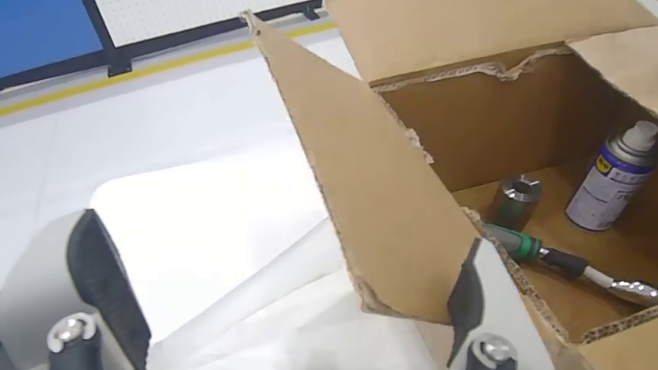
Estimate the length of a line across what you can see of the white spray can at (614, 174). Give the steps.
Real size ≈ 4.4 cm
Endpoints: (595, 160), (637, 191)
Size in the image = √((637 − 595)² + (191 − 160)²) = 52 px
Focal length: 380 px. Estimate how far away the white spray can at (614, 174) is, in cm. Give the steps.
Depth = focal length × real size ÷ size in the image = 380 × 4.4 ÷ 52 = 32.2 cm
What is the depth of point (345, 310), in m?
0.35
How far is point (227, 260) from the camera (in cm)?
40.7
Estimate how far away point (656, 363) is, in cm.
14.0
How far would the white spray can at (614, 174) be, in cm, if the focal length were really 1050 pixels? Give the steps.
Depth = focal length × real size ÷ size in the image = 1050 × 4.4 ÷ 52 = 88.8 cm
